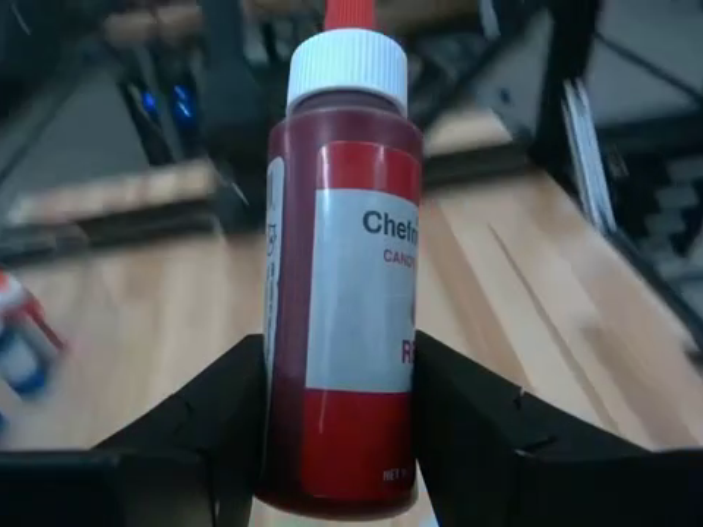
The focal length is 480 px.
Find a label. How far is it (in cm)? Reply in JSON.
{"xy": [356, 467], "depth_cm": 8.1}
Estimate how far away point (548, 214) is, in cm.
53.4
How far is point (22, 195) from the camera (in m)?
2.685
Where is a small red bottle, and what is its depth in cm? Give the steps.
Position in the image: (346, 141)
Opposite edges: (269, 257), (417, 261)
Size in pixels = √((417 - 269)² + (261 - 257)²) = 148 px
Real size ≈ 2.9 cm
Depth = focal length × real size / size in pixels = 480 × 2.9 / 148 = 9.4 cm
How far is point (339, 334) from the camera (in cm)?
8.5
